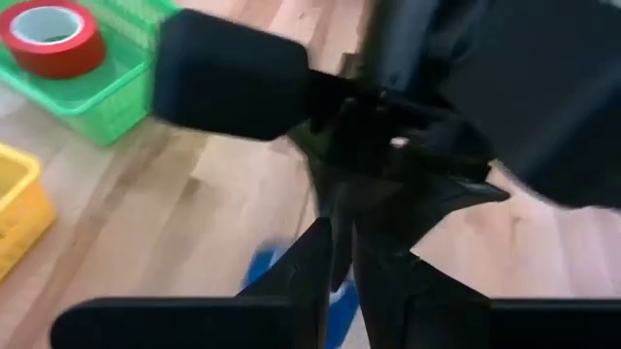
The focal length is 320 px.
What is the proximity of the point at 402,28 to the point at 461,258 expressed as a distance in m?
0.186

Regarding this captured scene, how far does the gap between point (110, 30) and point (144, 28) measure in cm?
4.1

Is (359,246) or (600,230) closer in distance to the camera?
(359,246)

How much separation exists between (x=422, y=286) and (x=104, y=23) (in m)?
0.328

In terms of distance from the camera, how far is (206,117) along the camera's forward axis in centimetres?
10.2

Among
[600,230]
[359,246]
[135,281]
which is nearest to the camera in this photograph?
[359,246]

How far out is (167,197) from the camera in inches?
8.46

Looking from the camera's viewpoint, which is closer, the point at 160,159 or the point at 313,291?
the point at 313,291

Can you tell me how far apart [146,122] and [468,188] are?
227mm

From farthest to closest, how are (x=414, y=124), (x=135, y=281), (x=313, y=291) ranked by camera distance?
(x=135, y=281) > (x=414, y=124) > (x=313, y=291)

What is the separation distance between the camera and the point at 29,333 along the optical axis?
0.544 ft

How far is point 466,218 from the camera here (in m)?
0.254

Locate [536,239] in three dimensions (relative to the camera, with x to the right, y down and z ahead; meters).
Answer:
(0.185, 0.051, 0.258)

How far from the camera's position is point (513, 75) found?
85 mm

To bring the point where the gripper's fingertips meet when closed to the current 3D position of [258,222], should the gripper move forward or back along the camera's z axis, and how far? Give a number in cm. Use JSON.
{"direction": "forward", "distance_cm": 11.0}

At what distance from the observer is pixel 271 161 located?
24.5cm

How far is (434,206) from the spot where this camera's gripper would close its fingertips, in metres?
0.061

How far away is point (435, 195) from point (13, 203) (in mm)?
198

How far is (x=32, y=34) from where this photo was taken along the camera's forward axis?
0.784 ft

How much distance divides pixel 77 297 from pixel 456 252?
9.89 inches

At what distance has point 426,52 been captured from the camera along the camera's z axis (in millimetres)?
114

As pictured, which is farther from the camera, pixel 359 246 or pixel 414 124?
pixel 414 124

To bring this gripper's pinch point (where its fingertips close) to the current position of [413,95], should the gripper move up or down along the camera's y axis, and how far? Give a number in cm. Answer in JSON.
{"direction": "up", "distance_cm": 5.1}

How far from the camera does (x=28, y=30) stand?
23.6 cm

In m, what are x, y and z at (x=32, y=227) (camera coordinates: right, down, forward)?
(-0.155, 0.027, 0.171)

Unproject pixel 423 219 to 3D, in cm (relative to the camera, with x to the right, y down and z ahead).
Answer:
(5.2, 1.9, 14.9)

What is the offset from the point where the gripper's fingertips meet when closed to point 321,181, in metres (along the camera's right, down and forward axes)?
(-0.007, -0.018, 0.025)
